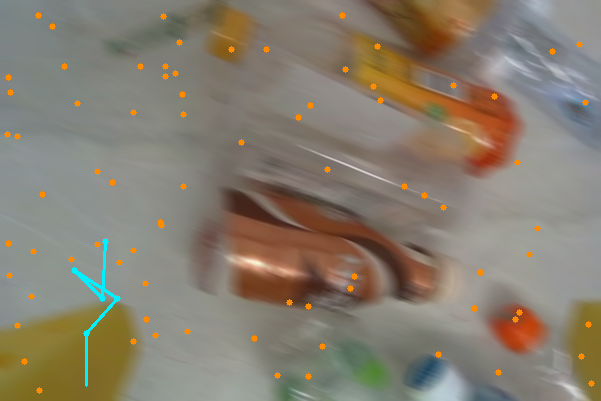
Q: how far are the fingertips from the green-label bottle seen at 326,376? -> 14.2cm
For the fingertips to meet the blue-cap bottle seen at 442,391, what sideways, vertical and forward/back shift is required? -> 5.4cm right; 15.4cm down; 9.5cm forward
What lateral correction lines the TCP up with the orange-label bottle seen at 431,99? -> 5.2cm right
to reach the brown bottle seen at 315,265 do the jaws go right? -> no
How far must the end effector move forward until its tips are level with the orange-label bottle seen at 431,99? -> 19.2cm
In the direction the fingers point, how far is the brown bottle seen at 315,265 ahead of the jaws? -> 10.6cm
